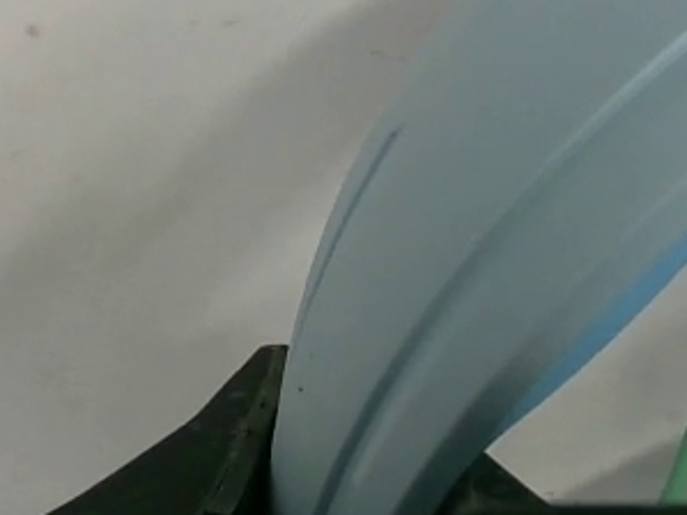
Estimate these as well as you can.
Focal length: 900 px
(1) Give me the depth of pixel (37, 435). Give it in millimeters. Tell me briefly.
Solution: The z-distance from the camera to pixel (37, 435) is 253 millimeters.
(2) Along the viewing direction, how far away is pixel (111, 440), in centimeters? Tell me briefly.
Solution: Relative to the camera, pixel (111, 440) sits at a depth of 25.2 centimeters.
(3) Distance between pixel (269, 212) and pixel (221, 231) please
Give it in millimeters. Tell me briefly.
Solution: From pixel (269, 212) to pixel (221, 231) it is 13 millimeters.
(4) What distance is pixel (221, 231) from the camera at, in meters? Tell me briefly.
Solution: Pixel (221, 231) has a depth from the camera of 0.228 meters.
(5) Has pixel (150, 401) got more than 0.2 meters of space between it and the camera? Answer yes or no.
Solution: yes
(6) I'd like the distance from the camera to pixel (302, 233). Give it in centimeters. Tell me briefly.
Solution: The camera is separated from pixel (302, 233) by 22.7 centimeters.
